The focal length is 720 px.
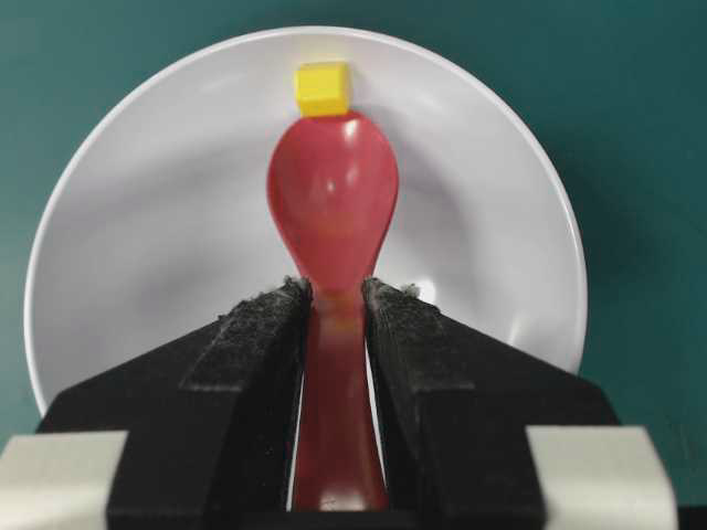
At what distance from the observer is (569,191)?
264 mm

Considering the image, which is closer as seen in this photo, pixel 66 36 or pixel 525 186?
pixel 525 186

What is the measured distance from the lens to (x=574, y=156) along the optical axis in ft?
0.876

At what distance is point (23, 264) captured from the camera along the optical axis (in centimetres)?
28.0

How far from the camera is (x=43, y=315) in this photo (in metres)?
0.208

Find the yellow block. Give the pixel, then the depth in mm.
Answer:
[320, 88], 207 mm

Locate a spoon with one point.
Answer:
[333,199]

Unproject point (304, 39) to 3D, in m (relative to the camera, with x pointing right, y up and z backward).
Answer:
(-0.013, 0.071, -0.216)

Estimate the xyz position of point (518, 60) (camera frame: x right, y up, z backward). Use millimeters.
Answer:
(66, 83, -277)

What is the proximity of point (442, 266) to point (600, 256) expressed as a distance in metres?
0.060

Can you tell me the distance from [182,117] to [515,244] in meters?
0.111

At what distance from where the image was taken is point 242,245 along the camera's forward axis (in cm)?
25.5

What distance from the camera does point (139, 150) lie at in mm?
225

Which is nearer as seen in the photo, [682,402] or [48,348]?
[48,348]

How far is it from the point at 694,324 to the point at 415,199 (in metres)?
0.106

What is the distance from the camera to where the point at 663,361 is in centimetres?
24.8

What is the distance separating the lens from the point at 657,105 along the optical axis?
0.268 meters

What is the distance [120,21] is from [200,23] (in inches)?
1.37

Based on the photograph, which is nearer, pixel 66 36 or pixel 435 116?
pixel 435 116

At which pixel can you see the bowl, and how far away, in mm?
(144,222), 236 mm
